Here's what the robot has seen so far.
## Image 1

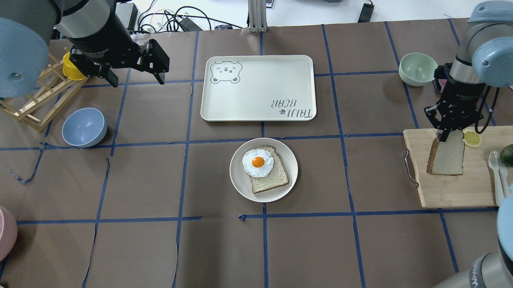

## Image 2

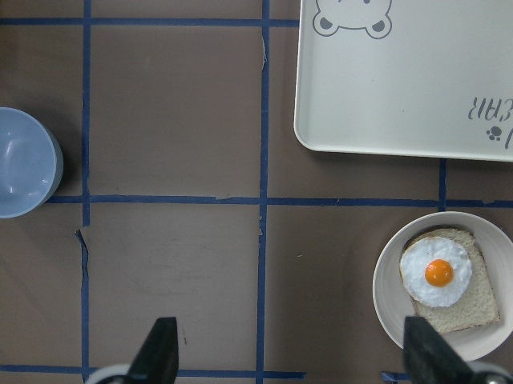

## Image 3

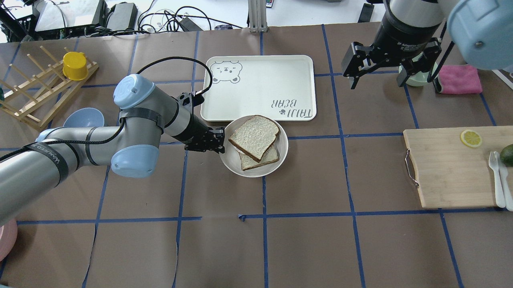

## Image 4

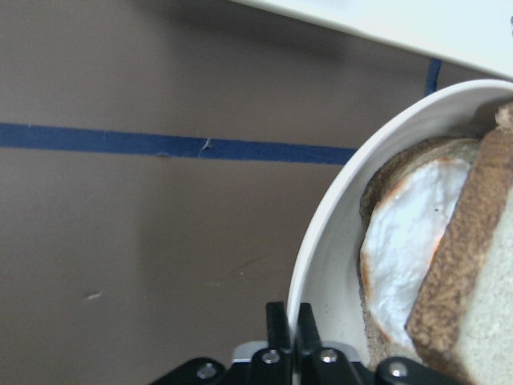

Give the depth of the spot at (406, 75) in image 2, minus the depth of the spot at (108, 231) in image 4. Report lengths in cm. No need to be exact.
32 cm
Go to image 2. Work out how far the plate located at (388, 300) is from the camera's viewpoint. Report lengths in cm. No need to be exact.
Roughly 49 cm
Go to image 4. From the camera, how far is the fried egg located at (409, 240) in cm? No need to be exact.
Roughly 17 cm
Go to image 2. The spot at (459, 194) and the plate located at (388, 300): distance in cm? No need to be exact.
Roughly 17 cm
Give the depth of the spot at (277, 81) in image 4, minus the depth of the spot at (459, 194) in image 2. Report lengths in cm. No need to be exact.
-31 cm
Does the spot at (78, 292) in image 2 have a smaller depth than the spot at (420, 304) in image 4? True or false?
False
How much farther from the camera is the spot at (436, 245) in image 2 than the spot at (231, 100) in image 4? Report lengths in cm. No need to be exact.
29 cm
